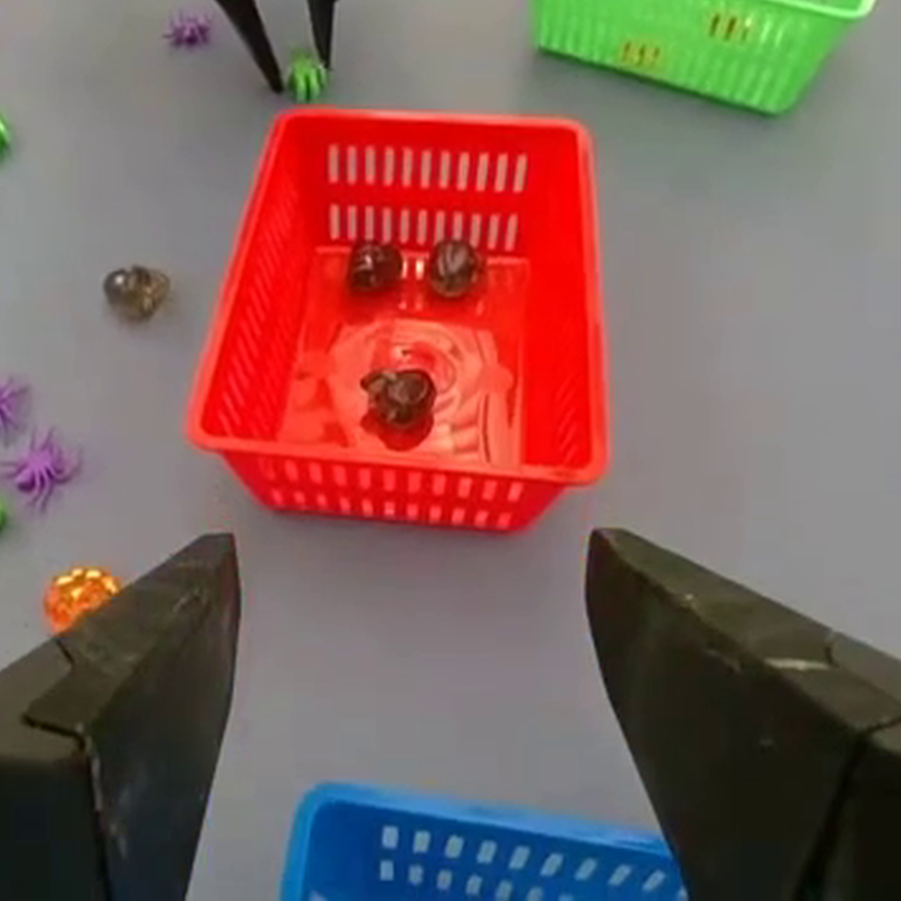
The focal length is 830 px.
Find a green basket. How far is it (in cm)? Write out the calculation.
Position in the image: (732, 41)
Edges: (541, 50), (831, 50)
Size in pixels = 831 - 541 = 290 px
True size ≈ 13.0 cm
Distance = focal length × true size / size in pixels = 830 × 13.0 / 290 = 37.2 cm
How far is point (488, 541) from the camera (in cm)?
26.5
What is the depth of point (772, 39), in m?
0.349
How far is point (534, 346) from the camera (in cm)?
29.5
